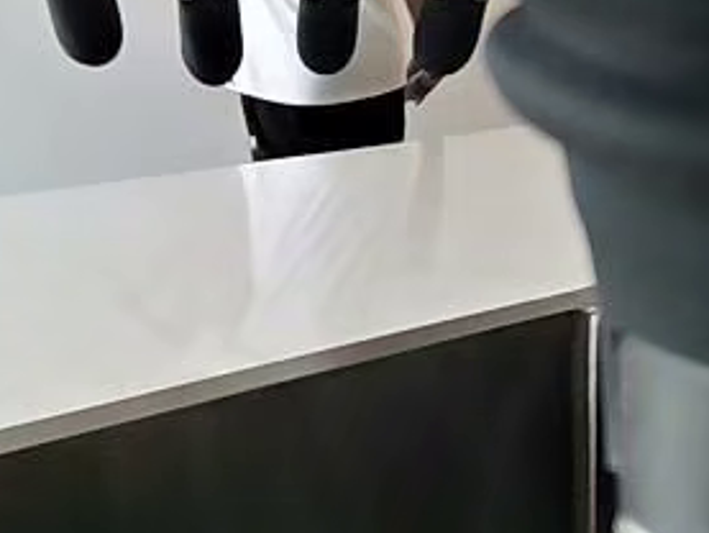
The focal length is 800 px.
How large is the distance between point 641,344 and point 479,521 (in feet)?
1.272

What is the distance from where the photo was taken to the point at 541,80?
0.061m

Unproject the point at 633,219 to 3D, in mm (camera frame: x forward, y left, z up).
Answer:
(62, -21, 4)

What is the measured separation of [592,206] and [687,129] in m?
0.012

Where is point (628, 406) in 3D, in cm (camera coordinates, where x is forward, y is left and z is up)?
(7.5, -2.5, -1.2)

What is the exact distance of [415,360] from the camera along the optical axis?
41.4 centimetres

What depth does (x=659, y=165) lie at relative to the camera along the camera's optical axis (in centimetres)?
5.7

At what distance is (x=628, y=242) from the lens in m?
0.063

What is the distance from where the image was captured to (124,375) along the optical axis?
16.18 inches

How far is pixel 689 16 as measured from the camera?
0.051 metres

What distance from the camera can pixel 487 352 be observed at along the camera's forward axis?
43.2 centimetres

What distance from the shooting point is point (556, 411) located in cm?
45.1

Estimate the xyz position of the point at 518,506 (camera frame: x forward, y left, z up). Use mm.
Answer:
(443, -87, -128)

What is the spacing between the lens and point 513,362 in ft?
1.437

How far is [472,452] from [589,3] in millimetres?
394
